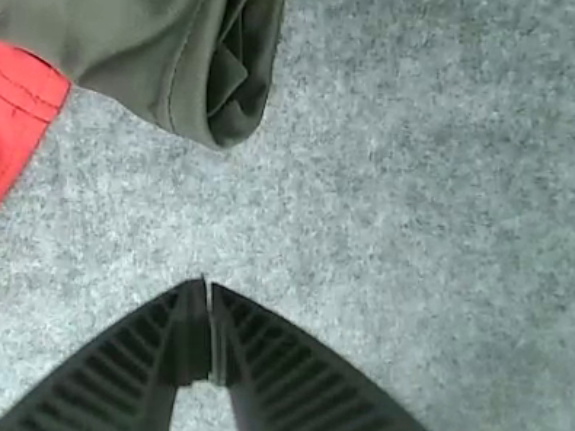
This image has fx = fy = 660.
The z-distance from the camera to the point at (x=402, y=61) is 22 centimeters.
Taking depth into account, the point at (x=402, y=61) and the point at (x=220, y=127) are 7 centimeters apart.
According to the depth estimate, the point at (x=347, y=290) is 24 centimeters from the camera.
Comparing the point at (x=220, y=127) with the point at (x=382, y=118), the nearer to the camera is the point at (x=220, y=127).
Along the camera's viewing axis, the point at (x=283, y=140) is 23 centimeters out.
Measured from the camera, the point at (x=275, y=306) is 24 centimeters away.
